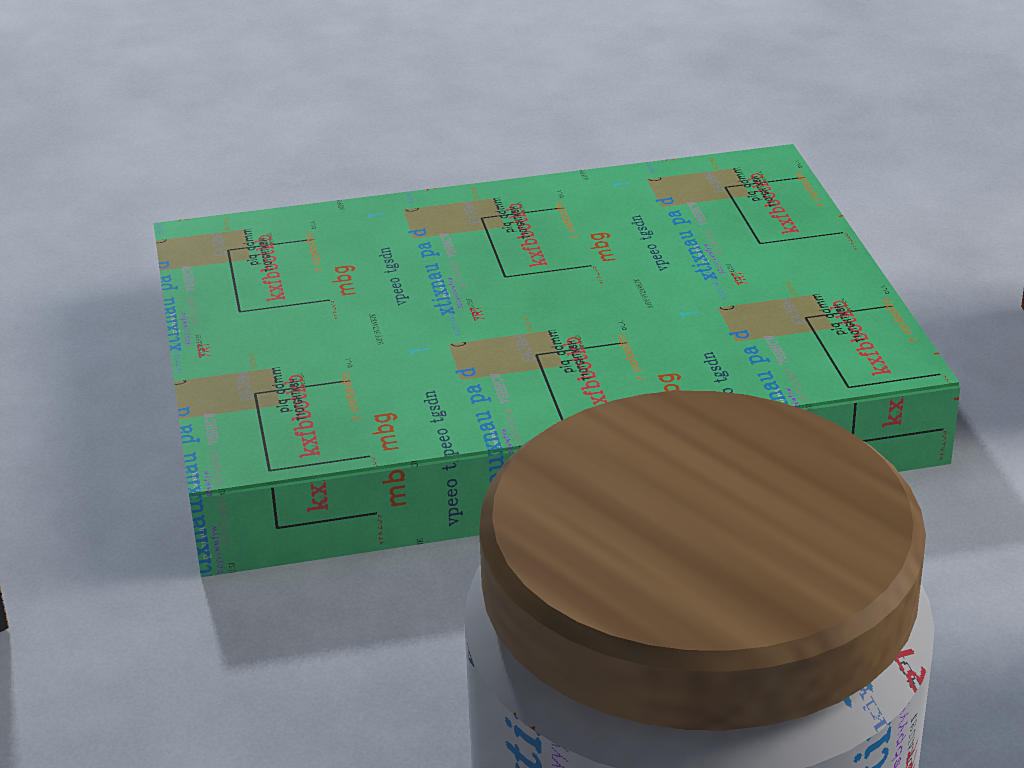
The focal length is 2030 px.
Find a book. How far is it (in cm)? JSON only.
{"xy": [508, 334], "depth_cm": 51.7}
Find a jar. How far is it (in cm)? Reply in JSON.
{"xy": [698, 594], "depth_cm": 28.7}
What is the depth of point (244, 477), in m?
0.470
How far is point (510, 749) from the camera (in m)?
0.302
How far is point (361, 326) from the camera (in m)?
0.522
